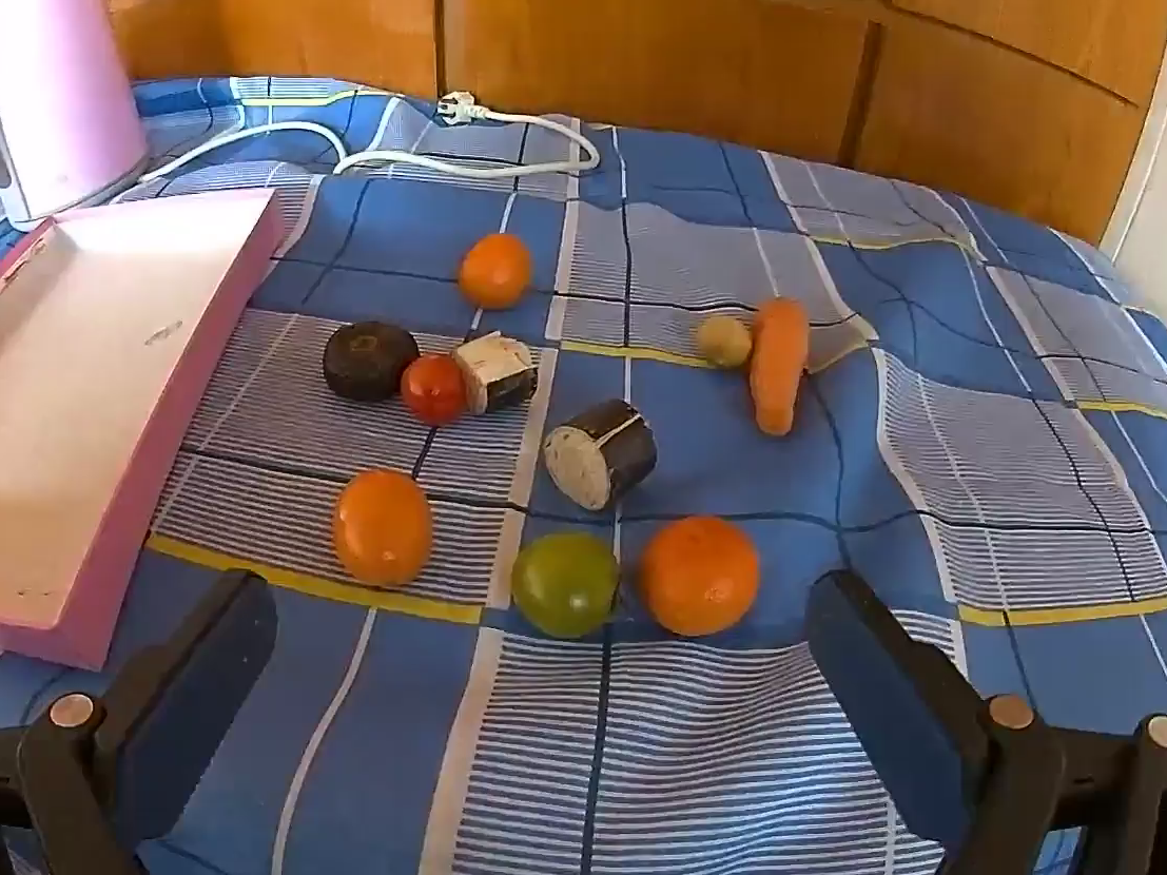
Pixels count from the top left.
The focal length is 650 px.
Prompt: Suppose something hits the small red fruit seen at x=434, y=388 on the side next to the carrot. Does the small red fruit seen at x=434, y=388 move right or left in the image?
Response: left

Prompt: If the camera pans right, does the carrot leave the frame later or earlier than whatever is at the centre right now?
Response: later

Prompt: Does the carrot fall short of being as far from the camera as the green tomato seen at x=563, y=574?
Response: no

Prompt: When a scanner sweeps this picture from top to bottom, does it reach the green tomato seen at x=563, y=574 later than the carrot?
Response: yes

